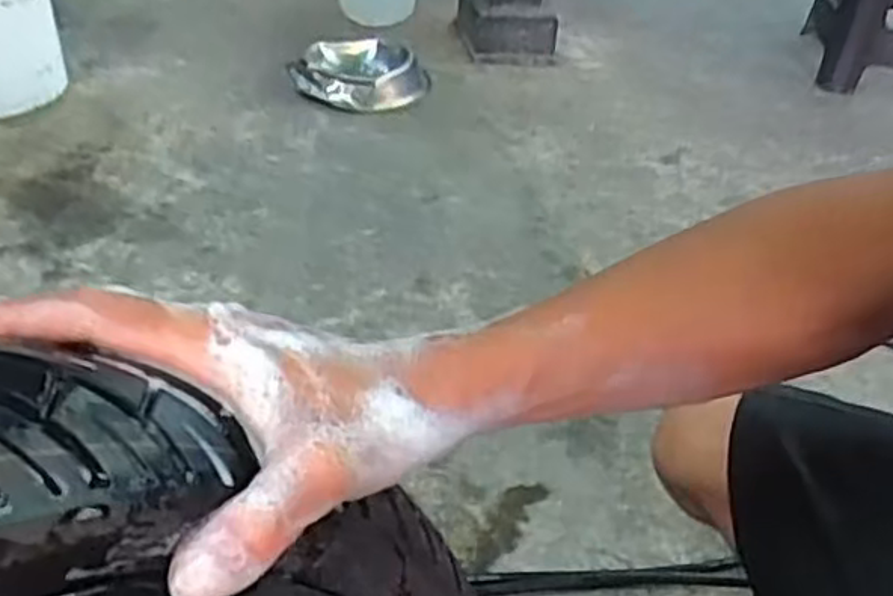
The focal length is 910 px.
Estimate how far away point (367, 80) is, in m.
1.530
